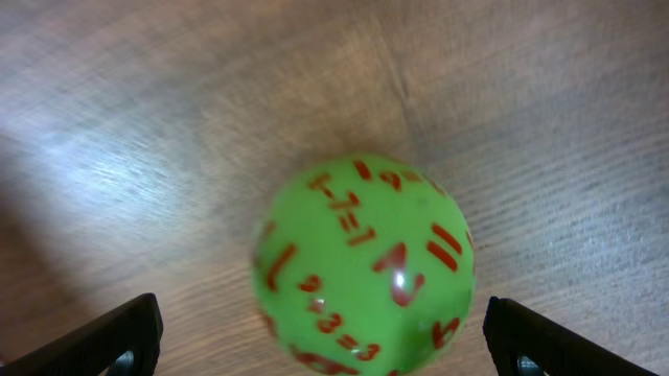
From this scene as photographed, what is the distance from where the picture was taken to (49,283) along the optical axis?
149mm

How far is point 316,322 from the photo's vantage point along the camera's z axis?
0.076 m

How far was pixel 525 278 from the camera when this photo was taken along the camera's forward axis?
14.1cm

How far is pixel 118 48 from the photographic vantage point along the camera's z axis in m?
0.122

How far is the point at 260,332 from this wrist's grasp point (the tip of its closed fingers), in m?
0.073

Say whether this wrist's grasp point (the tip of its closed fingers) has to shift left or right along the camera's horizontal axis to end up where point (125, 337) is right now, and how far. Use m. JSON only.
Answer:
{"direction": "left", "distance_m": 0.047}

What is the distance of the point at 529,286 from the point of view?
0.467ft

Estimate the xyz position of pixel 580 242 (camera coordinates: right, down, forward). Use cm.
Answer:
(10.1, 2.3, 13.6)

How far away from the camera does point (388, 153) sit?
0.423 ft

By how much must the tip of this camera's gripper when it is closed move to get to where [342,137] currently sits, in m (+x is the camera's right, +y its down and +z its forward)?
(0.004, -0.053, 0.033)

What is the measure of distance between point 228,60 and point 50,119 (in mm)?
74

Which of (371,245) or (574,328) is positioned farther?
(574,328)

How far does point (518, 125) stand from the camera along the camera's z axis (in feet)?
0.410

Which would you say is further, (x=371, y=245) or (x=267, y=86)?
(x=267, y=86)

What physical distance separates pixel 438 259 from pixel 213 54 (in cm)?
10.3

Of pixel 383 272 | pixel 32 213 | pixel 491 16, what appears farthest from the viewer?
pixel 32 213

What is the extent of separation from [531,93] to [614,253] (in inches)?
3.00

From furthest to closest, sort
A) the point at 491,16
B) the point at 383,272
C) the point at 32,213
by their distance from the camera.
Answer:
the point at 32,213 > the point at 491,16 > the point at 383,272

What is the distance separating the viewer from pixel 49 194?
0.138 meters

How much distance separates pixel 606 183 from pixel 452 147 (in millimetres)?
62

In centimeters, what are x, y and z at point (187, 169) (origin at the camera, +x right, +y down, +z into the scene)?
(-5.7, -0.7, 13.3)

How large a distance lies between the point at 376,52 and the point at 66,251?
0.501 feet

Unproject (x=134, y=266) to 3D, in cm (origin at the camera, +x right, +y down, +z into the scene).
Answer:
(-8.5, 3.5, 14.6)

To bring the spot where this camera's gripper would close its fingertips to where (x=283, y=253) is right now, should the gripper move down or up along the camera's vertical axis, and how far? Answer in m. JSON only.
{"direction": "up", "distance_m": 0.019}

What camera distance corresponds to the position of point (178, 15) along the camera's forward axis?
4.68 inches

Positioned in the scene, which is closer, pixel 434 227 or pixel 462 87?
pixel 434 227
